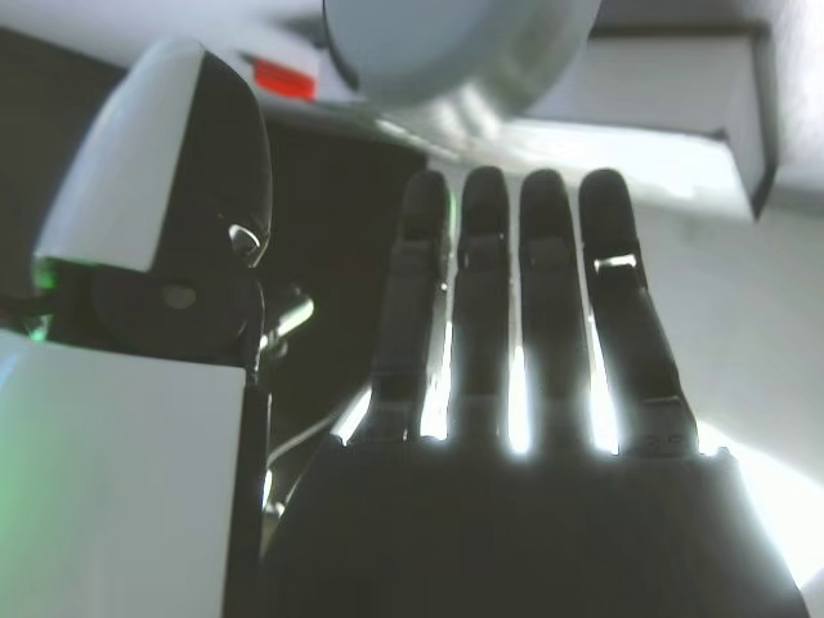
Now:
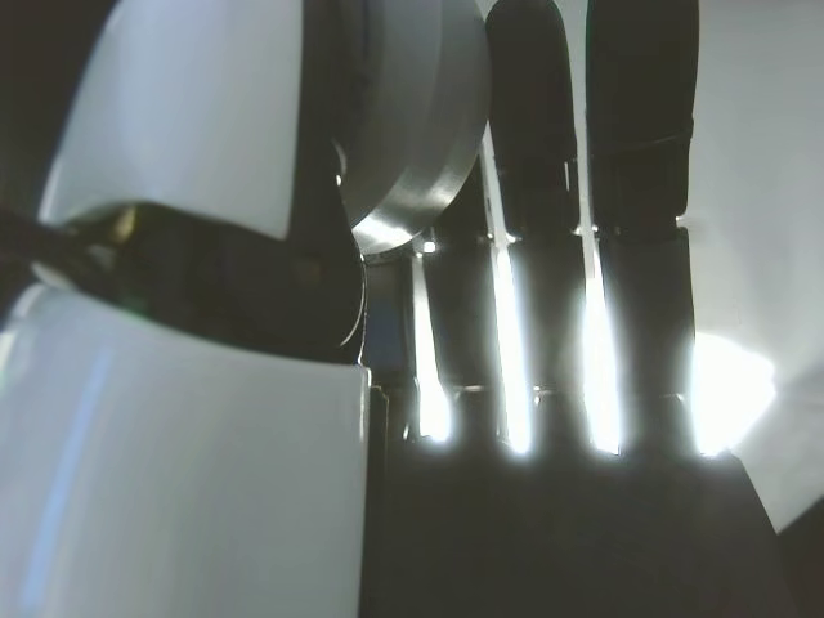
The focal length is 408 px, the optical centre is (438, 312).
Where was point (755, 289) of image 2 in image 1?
out of view
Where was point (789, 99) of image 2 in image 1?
out of view
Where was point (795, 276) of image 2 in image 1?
out of view
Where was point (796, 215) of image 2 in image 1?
out of view
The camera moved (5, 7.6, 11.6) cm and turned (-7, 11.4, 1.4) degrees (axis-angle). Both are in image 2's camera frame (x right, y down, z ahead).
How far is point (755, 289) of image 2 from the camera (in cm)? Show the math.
Match in image 1: out of view, so can't triangulate
Depth ≈ 26.0 cm
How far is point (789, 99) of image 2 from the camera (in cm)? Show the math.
Match in image 1: out of view, so can't triangulate
Depth ≈ 23.5 cm
